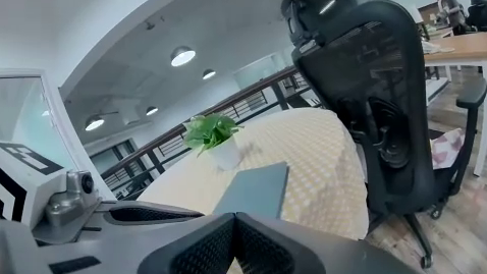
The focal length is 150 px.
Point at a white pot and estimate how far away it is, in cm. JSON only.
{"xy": [226, 155], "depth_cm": 48.4}
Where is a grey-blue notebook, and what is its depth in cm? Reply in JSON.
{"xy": [255, 190], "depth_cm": 30.8}
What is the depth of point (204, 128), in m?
0.473
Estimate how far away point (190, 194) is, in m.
0.472
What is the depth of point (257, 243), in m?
0.078
